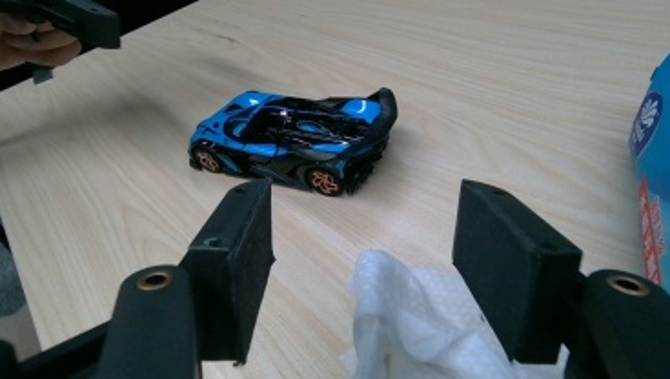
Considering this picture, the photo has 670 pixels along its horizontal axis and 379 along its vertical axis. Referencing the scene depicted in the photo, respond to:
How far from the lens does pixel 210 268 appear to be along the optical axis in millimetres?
69

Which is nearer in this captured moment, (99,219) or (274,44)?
(99,219)

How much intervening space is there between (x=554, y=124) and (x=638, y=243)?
0.090 m

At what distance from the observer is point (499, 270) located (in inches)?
3.22

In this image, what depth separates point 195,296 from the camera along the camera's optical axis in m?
0.071

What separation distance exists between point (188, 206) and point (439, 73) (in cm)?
20.9

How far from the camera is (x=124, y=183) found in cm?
28.1

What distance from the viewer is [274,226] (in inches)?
8.82

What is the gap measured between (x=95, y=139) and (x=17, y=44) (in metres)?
0.090

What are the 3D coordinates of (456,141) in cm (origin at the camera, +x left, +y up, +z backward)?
(-7.5, 3.0, -24.6)

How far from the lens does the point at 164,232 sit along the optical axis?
23.7 centimetres

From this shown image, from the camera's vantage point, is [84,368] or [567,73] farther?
[567,73]

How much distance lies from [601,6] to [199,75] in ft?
1.214

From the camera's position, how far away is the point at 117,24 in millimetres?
221

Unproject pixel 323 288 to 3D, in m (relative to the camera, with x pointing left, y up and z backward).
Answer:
(0.006, -0.047, -0.189)

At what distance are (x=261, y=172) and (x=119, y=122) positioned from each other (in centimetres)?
18.9

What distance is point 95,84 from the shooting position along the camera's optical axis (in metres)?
0.426

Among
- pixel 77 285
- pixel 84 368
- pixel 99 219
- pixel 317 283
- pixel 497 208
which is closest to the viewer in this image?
pixel 84 368

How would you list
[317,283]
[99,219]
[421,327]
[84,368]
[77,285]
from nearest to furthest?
[84,368]
[421,327]
[317,283]
[77,285]
[99,219]

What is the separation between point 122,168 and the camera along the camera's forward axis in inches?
11.64

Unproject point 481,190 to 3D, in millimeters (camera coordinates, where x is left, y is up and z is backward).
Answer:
(-34, 0, -93)

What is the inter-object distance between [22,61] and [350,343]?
0.316m

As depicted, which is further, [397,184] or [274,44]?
[274,44]
